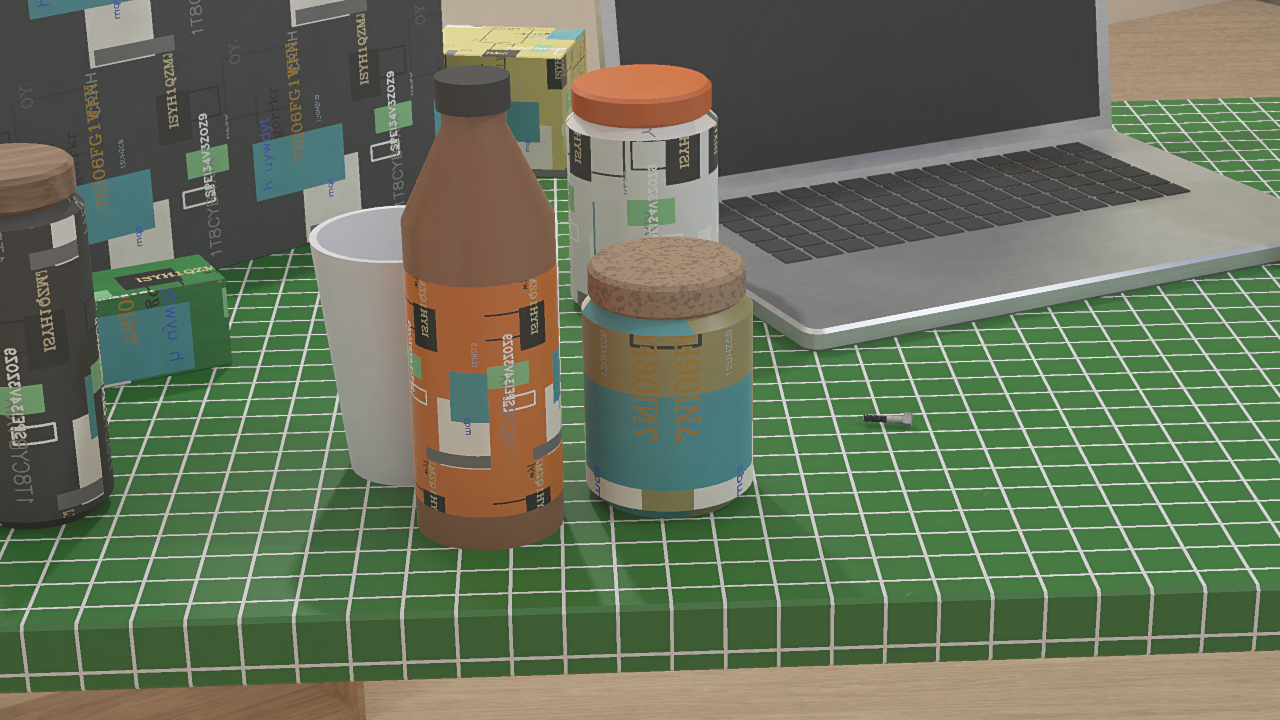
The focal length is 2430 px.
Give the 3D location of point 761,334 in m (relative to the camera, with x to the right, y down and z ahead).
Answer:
(0.061, -0.013, 1.221)

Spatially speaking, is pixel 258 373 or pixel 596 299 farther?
pixel 258 373

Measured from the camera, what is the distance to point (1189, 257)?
1.283 metres

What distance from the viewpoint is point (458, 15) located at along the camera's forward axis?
4.412 metres

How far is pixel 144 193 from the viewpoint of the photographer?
1.282 metres

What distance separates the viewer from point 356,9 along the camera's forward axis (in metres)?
1.342

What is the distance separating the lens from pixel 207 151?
4.269 ft

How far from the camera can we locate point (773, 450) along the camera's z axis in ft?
3.565

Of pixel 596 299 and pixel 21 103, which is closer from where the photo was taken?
pixel 596 299

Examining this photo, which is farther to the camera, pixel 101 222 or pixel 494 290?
pixel 101 222

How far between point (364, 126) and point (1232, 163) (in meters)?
0.528

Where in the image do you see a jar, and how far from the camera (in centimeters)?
[639,160], 120.0 centimeters

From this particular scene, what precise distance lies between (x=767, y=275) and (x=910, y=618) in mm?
348

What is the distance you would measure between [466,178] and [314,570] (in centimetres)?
17.2

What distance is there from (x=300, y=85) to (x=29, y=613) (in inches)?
17.98

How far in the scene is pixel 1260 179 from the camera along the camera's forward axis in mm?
1447

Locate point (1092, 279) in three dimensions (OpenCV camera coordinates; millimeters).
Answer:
(234, -42, 1256)

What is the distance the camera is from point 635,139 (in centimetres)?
119.7
